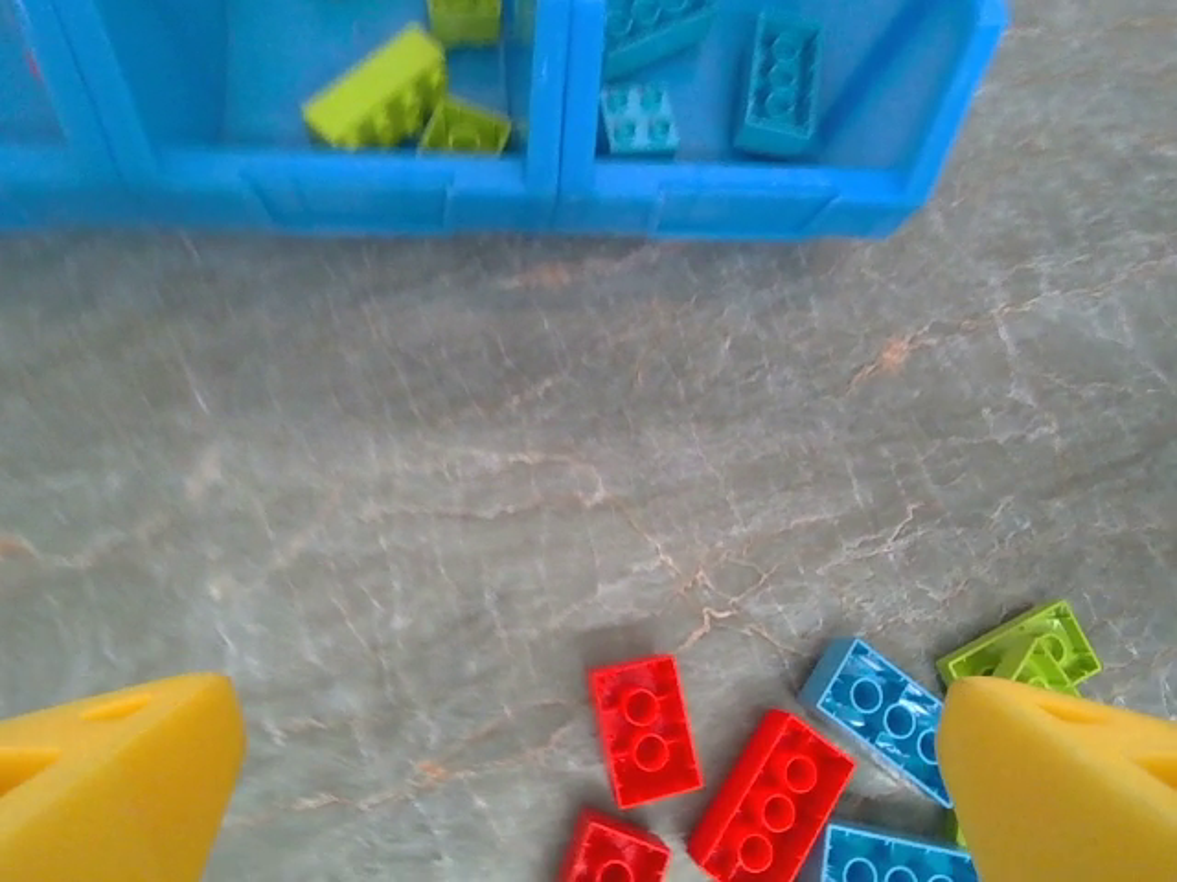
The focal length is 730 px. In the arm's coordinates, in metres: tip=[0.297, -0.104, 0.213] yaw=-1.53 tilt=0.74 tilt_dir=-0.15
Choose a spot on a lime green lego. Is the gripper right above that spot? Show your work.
Lime green lego: pixel (377, 105)
Going straight down, the gripper lands at: (509, 668)
Gap right in the image ≈ -0.059 m
Gap up in the image ≈ 0.222 m
Image right, in the arm's axes = (cos(yaw), sin(yaw)) = (cos(-1.53), sin(-1.53)) = (0.041, -0.999)
Image up, in the arm's axes = (-sin(yaw), cos(yaw)) = (0.999, 0.041)
Move = gap right × image right + gap up × image up = -0.059 × (0.041, -0.999) + 0.222 × (0.999, 0.041) = (0.219, 0.068) m
New position = tip + move = (0.297, -0.104) + (0.219, 0.068) = (0.516, -0.036) m
Length of the move = √(0.219² + 0.068²) = 0.229 m
Lined up (within 0.02 m)? 0.229 ≥ 0.02, so no
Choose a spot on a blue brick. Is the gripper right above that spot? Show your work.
Blue brick: pixel (856, 688)
Going straight down, the gripper lands at: (509, 668)
Gap right in the image ≈ 0.136 m
Gap up in the image ≈ -0.009 m
Image right, in the arm's axes = (cos(yaw), sin(yaw)) = (cos(-1.53), sin(-1.53)) = (0.041, -0.999)
Image up, in the arm's axes = (-sin(yaw), cos(yaw)) = (0.999, 0.041)
Move = gap right × image right + gap up × image up = 0.136 × (0.041, -0.999) + (-0.009) × (0.999, 0.041) = (-0.003, -0.136) m
New position = tip + move = (0.297, -0.104) + (-0.003, -0.136) = (0.294, -0.240) m
Length of the move = √((-0.003)² + (-0.136)²) = 0.136 m
Lined up (within 0.02 m)? 0.136 ≥ 0.02, so no
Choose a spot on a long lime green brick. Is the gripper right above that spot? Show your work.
Long lime green brick: pixel (1052, 623)
Going straight down, the gripper lands at: (509, 668)
Gap right in the image ≈ 0.231 m
Gap up in the image ≈ 0.016 m
Image right, in the arm's axes = (cos(yaw), sin(yaw)) = (cos(-1.53), sin(-1.53)) = (0.041, -0.999)
Image up, in the arm's axes = (-sin(yaw), cos(yaw)) = (0.999, 0.041)
Move = gap right × image right + gap up × image up = 0.231 × (0.041, -0.999) + 0.016 × (0.999, 0.041) = (0.025, -0.230) m
New position = tip + move = (0.297, -0.104) + (0.025, -0.230) = (0.322, -0.334) m
Length of the move = √(0.025² + (-0.230)²) = 0.231 m
Lined up (within 0.02 m)? 0.231 ≥ 0.02, so no
